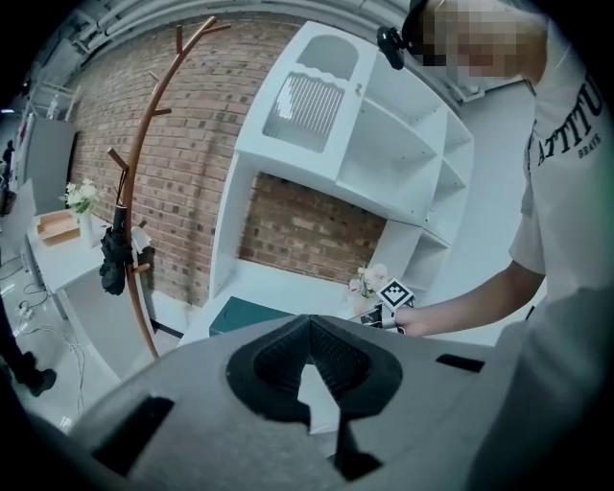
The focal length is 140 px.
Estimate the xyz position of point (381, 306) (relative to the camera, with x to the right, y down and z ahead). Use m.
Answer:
(0.178, 0.146, 0.312)

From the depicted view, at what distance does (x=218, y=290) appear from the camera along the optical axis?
509 mm

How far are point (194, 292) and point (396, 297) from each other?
1.05 metres

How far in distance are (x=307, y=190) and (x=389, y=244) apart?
483mm

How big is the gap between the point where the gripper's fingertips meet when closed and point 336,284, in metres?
0.70

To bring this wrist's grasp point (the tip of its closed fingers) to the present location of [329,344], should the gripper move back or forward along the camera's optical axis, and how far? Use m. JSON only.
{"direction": "back", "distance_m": 0.031}

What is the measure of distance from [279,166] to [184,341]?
1.896 ft

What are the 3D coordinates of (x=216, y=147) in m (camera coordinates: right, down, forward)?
(-0.449, -0.488, 0.568)

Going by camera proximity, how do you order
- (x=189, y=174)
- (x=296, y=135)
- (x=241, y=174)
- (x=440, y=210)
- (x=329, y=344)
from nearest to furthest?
(x=329, y=344), (x=296, y=135), (x=241, y=174), (x=189, y=174), (x=440, y=210)

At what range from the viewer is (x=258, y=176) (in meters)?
0.64

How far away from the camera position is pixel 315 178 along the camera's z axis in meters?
0.43

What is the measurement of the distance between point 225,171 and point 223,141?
157 millimetres

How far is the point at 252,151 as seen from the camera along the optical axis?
0.34m

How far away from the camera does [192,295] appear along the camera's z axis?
0.76 m

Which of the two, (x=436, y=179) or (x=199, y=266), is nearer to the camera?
(x=436, y=179)

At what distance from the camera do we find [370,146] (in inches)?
23.25

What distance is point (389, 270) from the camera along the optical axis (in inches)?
23.80

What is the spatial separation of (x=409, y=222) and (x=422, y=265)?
0.35 meters

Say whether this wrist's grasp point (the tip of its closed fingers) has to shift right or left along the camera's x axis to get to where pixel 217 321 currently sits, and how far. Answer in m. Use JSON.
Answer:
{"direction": "left", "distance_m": 0.246}

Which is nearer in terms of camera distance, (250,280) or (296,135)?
(296,135)

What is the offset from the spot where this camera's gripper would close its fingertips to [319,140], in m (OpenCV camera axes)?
(0.028, -0.353, 0.250)

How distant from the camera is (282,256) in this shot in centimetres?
77.6

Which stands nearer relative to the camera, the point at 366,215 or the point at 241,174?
the point at 241,174

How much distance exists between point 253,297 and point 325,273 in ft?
1.43

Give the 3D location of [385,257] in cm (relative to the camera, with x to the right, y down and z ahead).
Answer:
(38.3, 5.9, 66.2)

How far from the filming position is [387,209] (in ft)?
1.57

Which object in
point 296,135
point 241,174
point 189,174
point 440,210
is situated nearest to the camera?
point 296,135
